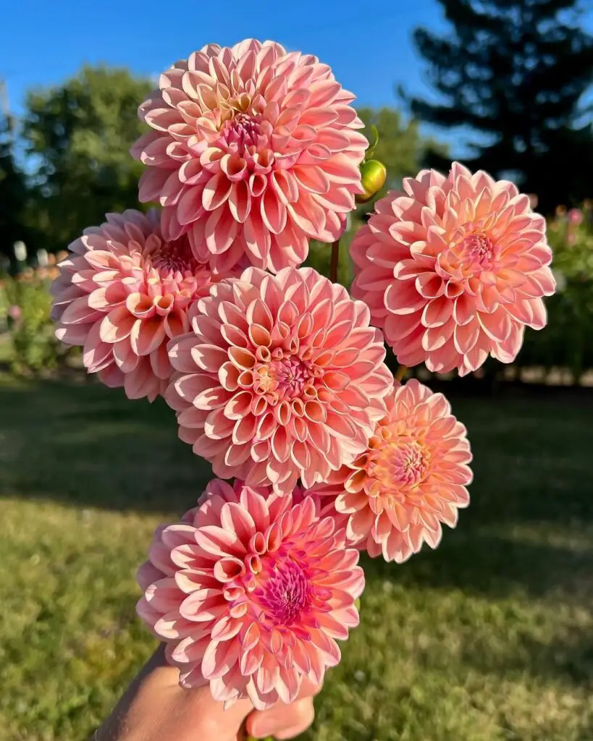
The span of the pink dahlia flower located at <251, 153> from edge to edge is 0.11 m.
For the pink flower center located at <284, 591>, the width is 0.03 m.
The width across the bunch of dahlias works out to 0.22 m.
